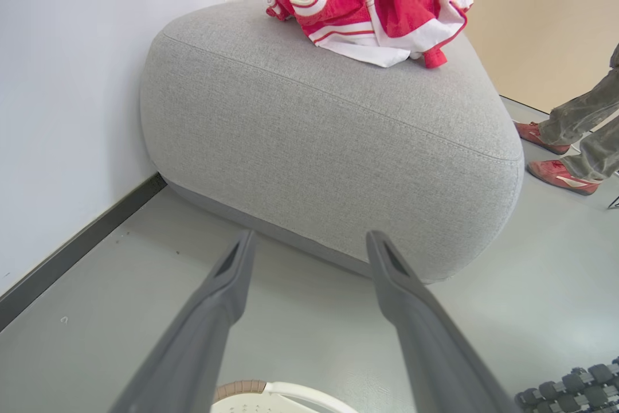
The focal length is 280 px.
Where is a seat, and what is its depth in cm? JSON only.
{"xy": [322, 132], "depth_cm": 33.0}
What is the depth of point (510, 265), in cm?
67.2
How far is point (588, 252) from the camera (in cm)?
79.9
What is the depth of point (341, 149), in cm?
33.3
